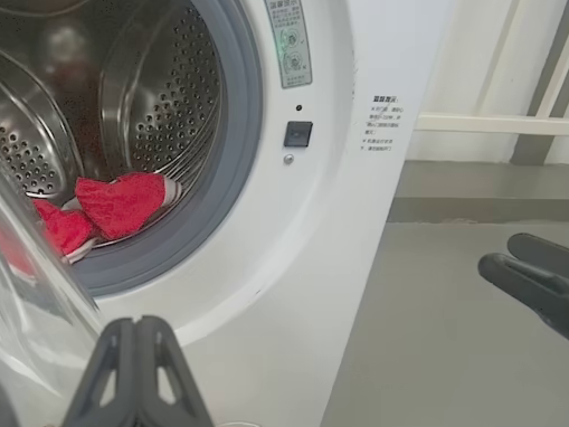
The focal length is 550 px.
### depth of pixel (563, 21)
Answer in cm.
It's roughly 160.7 centimetres from the lens.

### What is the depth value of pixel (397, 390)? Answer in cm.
I'd estimate 88.4 centimetres.

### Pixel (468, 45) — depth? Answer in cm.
It's about 152.5 centimetres away.

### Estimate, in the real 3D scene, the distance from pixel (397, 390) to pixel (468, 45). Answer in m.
0.976 metres

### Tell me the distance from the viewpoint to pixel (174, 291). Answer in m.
Roughly 0.518 metres from the viewpoint.

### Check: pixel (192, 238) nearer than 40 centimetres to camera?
no

